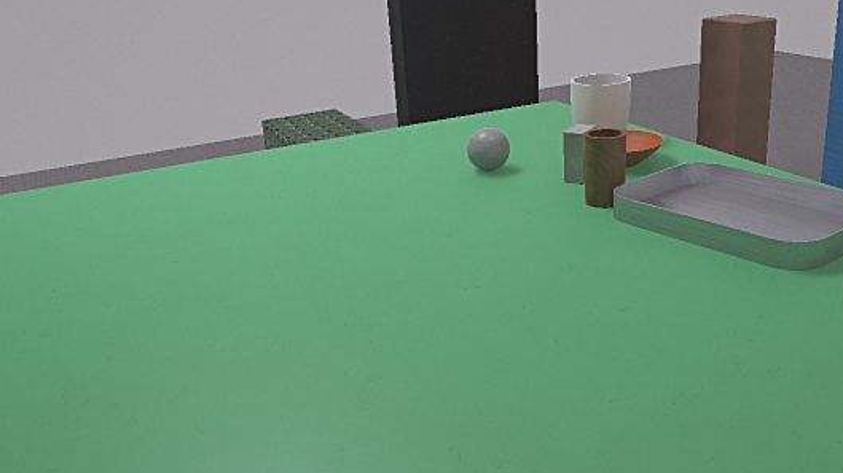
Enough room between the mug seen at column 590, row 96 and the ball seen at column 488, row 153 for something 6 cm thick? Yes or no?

Yes

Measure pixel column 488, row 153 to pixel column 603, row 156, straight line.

20 cm

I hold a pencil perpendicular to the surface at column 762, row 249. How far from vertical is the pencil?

90°

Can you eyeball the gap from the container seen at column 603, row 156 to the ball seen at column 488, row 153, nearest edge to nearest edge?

15 cm

